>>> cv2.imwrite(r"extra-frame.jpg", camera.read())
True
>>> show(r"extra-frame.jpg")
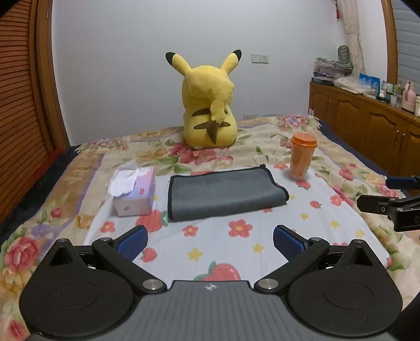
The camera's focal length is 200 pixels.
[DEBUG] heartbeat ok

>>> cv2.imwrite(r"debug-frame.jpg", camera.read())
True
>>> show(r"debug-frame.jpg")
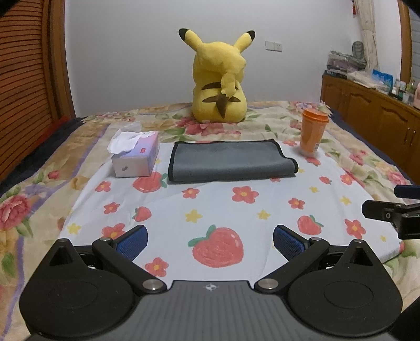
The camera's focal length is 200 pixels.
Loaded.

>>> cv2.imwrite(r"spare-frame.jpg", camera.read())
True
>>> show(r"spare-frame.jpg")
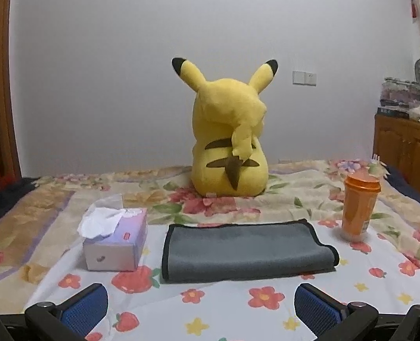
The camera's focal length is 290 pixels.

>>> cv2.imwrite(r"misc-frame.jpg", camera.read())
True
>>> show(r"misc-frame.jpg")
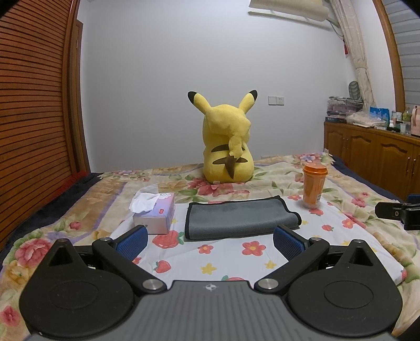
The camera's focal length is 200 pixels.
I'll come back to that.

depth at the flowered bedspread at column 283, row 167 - 1014 mm.
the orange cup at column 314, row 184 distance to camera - 540 mm.
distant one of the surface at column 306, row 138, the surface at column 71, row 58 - The surface at column 306, row 138.
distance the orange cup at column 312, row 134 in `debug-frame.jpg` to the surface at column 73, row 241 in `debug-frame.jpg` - 616 mm.
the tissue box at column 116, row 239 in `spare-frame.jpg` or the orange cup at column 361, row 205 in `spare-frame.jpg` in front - The tissue box.
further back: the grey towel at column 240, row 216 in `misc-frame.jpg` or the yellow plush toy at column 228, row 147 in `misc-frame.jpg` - The yellow plush toy.
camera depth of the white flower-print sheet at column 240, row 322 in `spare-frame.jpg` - 338 mm.
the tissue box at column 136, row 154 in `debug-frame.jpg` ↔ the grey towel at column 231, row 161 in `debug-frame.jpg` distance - 222 mm.
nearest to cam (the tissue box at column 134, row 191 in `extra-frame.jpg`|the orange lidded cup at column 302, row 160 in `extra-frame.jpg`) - The tissue box.
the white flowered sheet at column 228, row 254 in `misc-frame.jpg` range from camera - 400 mm.
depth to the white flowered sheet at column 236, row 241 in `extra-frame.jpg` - 387 mm.
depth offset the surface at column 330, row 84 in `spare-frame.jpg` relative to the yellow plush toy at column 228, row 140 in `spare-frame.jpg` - 983 mm.
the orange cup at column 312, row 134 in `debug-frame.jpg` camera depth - 486 mm.
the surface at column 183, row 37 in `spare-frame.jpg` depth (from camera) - 1677 mm.
